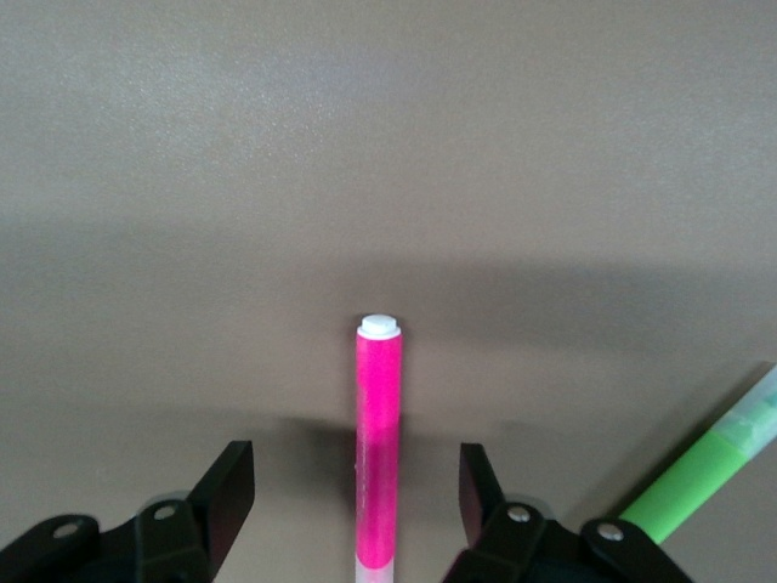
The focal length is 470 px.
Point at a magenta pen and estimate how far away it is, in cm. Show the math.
Position in the image: (379, 334)
Endpoints: (357, 448), (397, 448)
Apparent size = 397 − 357 = 40 px
Physical size ≈ 1.5 cm
Distance = focal length × physical size / apparent size = 470 × 1.5 / 40 = 17.6 cm
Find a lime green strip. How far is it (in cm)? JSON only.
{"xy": [713, 460], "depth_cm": 17.1}
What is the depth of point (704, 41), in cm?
15.4
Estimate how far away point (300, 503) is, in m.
0.19
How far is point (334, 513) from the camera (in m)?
0.19
